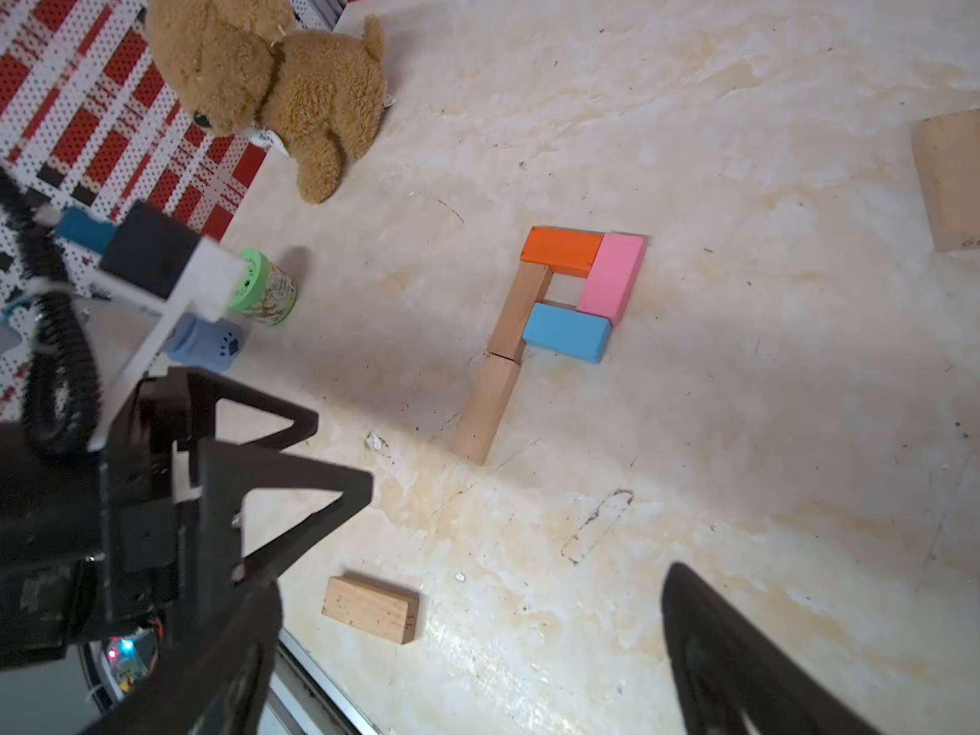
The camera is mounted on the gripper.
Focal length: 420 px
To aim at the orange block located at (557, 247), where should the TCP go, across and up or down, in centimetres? Move the gripper 7.1 cm to the right and 1.4 cm up.
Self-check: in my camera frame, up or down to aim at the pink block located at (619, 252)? It's up.
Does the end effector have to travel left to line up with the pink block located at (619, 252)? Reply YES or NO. NO
